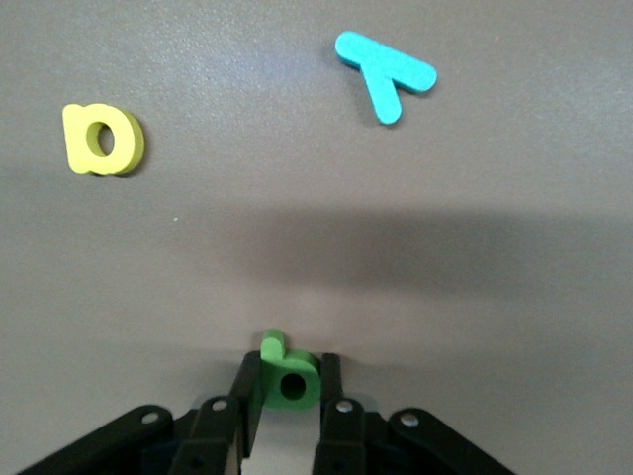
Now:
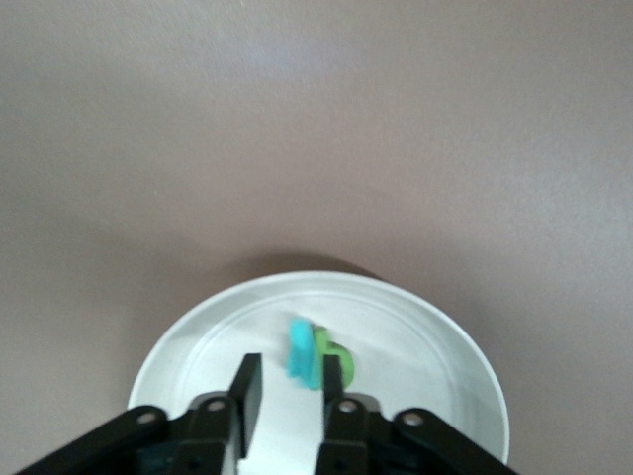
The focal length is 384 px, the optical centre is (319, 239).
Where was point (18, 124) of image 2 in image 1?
[573, 213]
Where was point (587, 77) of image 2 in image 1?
out of view
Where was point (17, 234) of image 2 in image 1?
[577, 350]
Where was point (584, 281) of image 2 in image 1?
out of view
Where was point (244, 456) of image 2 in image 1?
moved
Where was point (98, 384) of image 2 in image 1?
out of view
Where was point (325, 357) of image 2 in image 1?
on the gripper
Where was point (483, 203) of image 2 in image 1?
out of view
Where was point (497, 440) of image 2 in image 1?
out of view
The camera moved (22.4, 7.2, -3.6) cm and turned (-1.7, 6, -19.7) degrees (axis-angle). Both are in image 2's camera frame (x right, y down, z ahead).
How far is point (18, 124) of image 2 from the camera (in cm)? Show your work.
Same point in image 1: (573, 213)
Lens distortion: small
With the camera's turn undone = (573, 213) rotated by (1.7, -6, 19.7) degrees = (515, 279)
Disparity in x = 515 - 18 = 497 px
Pixels from centre = 515 - 319 = 196 px
Depth = (focal length · move right - pixels from centre · move ahead) / disparity = (384 · 22.4 - 196 · (-3.6)) / 497 = (8601.6 - (-705.6)) / 497 = 9307.2 / 497 = 18.7 cm
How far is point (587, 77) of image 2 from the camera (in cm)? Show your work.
Same point in image 1: out of view, so can't triangulate
Depth by eye ≈ 17.8 cm
